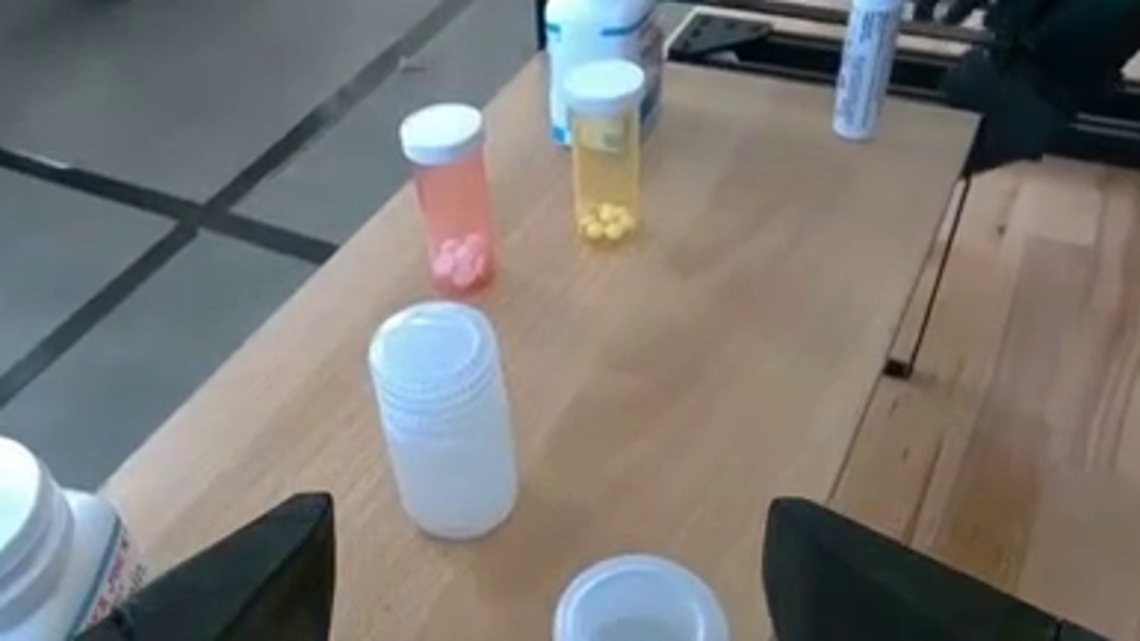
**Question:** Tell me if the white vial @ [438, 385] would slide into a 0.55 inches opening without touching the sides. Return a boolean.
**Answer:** False

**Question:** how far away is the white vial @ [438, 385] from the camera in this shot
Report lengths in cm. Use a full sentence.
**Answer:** The depth of the white vial @ [438, 385] is 23.0 centimetres.

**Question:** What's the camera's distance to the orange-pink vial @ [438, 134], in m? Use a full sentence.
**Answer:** Seen from the camera, the orange-pink vial @ [438, 134] lies at a depth of 0.306 metres.

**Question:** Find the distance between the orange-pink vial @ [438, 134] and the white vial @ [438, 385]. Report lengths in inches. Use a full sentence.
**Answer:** The Euclidean distance from the orange-pink vial @ [438, 134] to the white vial @ [438, 385] measures 4.3 inches.

